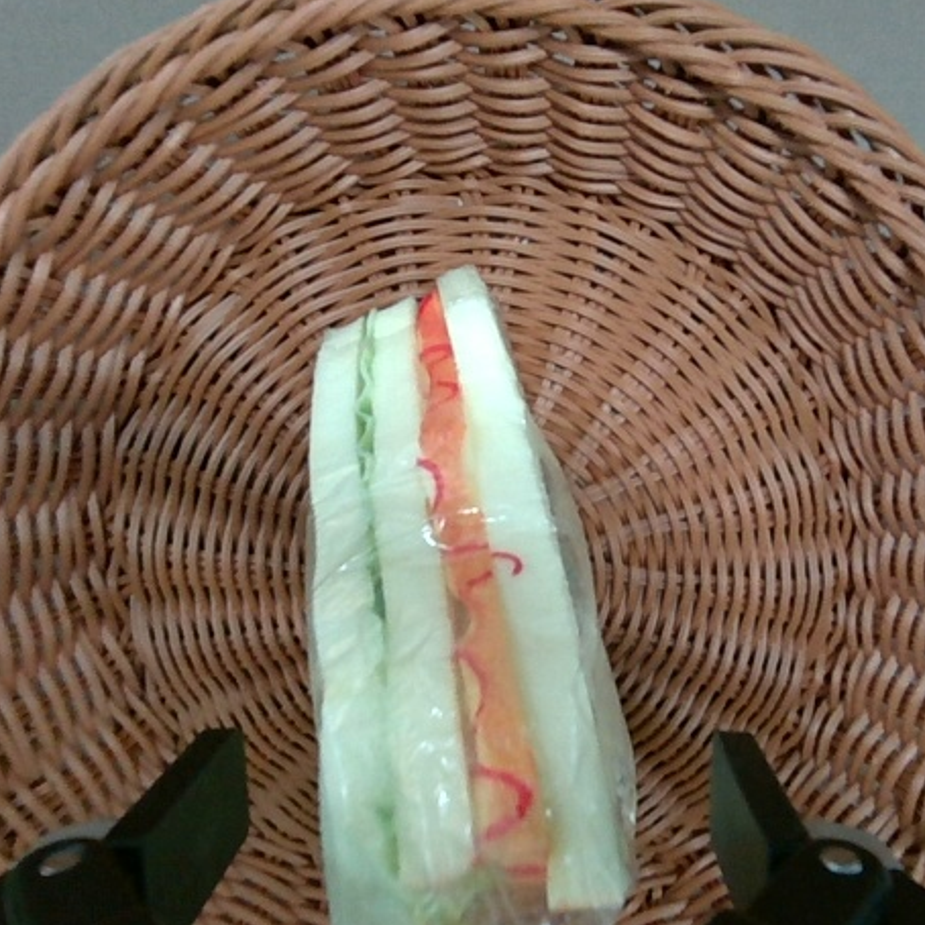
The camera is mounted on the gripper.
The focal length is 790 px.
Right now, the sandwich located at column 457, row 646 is 3.4 cm from the gripper tips.
